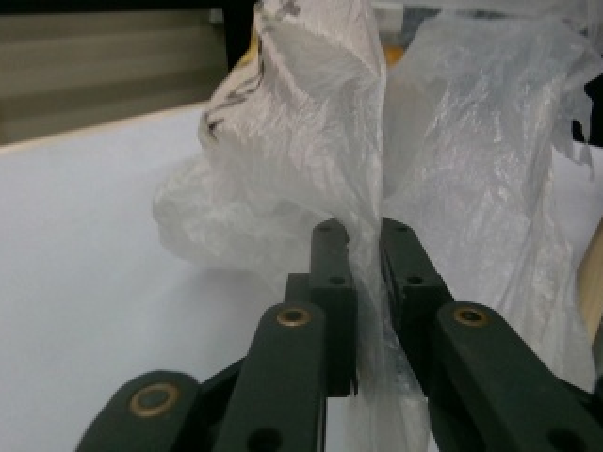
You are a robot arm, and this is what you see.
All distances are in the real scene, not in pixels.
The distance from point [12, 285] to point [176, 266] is 4.1 inches.
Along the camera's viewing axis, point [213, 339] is 9.8 inches out.
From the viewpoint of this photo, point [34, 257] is 11.9 inches away.
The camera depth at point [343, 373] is 3.1 inches.
